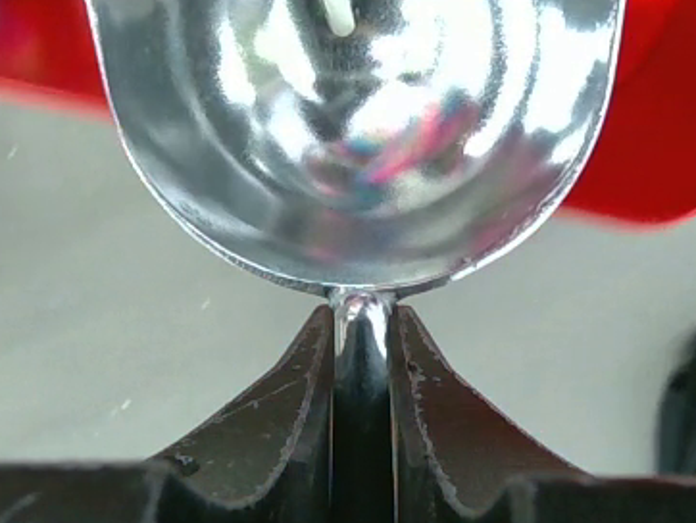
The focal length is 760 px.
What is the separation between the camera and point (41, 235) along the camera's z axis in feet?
0.737

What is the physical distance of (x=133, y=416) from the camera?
11.13 inches

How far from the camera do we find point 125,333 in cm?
25.7

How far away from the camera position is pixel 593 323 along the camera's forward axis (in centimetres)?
32.2

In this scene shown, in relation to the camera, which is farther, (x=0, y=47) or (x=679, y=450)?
(x=679, y=450)

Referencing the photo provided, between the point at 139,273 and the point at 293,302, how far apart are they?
0.054 metres

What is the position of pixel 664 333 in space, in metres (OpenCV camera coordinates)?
(0.145, 0.033, 0.340)

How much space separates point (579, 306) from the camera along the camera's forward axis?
31.2 cm

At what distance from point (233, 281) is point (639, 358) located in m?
0.201

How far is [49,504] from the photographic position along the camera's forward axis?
34 millimetres

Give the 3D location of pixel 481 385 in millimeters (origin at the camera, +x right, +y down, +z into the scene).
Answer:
(58, 53, 326)

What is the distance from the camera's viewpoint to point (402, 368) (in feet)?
0.347

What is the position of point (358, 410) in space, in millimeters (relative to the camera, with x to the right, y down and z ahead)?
(2, 21, 106)

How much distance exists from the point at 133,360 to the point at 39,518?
0.241 metres

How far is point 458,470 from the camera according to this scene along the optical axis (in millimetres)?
73

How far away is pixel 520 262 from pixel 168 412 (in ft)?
0.470

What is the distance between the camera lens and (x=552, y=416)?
35.8 centimetres

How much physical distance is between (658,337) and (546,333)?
63 mm
